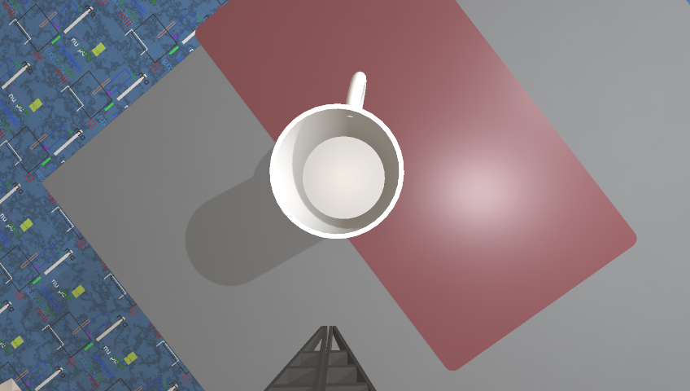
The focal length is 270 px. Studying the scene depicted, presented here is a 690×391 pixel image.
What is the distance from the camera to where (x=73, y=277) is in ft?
4.024

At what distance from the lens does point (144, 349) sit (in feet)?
3.999

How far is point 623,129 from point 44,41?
195.0 centimetres

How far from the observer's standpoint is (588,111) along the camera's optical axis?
26.1 cm

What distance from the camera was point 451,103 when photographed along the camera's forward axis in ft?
0.874

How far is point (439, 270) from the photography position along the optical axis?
27.1 centimetres

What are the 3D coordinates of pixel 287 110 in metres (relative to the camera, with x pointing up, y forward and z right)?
(0.085, 0.274, -0.057)

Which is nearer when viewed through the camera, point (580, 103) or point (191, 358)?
point (580, 103)

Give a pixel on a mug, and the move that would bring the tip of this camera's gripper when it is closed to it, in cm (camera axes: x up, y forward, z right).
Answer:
(337, 168), offset (9.2, 13.5, 0.0)

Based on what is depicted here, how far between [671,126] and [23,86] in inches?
79.78

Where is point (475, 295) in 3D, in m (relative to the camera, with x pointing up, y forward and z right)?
(-0.098, 0.269, 0.128)

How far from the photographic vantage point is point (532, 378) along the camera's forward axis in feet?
0.883

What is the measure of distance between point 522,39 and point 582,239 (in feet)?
0.657

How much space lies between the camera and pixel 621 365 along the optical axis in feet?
0.869

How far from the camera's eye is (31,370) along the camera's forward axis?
1245 millimetres

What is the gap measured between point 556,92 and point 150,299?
17.90 inches
